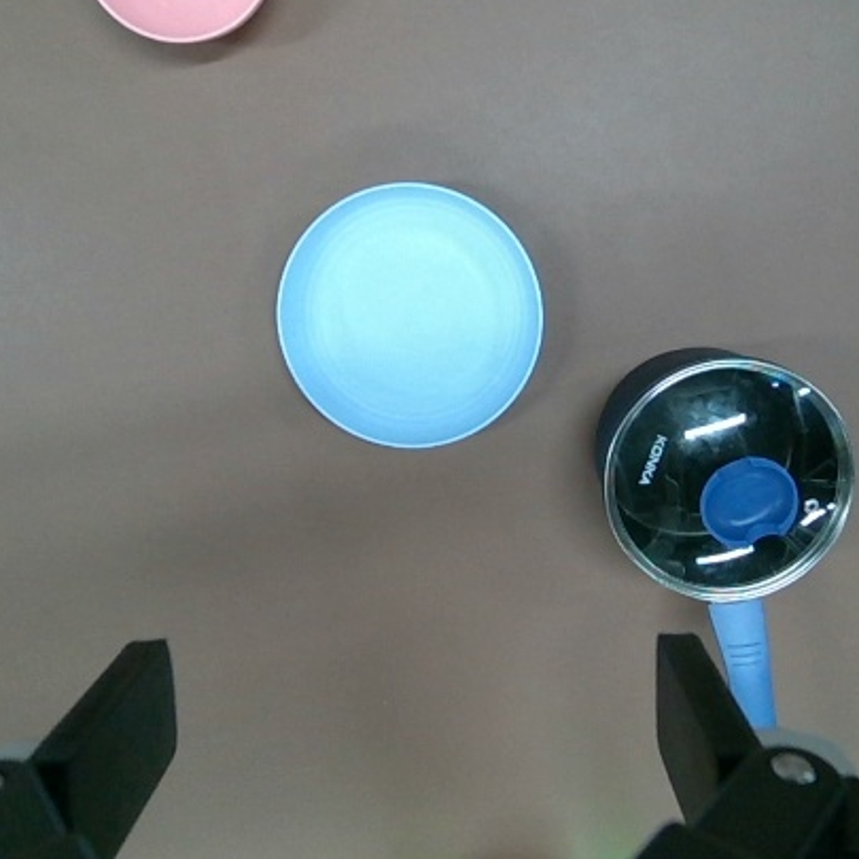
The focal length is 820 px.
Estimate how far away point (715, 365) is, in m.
0.557
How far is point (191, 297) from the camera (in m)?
0.646
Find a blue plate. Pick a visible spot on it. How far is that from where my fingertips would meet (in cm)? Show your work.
Where the fingertips would meet: pixel (415, 652), depth ≈ 16.4 cm
Blue plate: pixel (412, 314), depth ≈ 64.5 cm
Ahead = object depth − fingertip depth = 64.5 − 16.4 = 48.1 cm
Right of the fingertips ≈ -3.4 cm
Down from the fingertips ≈ -9.0 cm
Total distance = √(ahead² + right² + down²) = √(48.1² + (-3.4)² + (-9.0)²) = 49.1 cm
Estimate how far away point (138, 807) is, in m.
0.132
